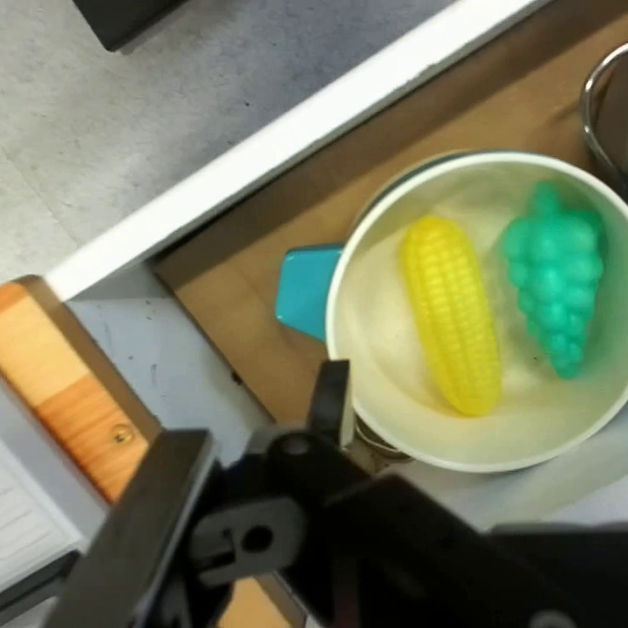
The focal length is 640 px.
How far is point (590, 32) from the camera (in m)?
0.260
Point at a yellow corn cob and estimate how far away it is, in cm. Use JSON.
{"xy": [444, 284], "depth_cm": 26.0}
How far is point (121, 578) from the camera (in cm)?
8.0
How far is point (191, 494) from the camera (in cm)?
9.9
